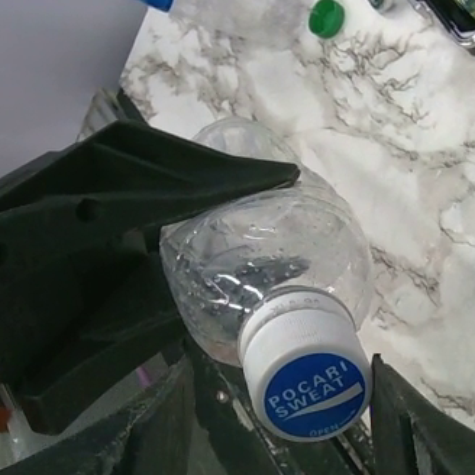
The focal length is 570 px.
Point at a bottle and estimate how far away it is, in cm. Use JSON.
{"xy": [270, 270], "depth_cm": 16.3}
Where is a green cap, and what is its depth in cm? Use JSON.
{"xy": [328, 13], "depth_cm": 46.4}
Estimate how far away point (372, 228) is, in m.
0.433
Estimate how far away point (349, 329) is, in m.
0.140
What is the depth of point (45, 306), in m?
0.209
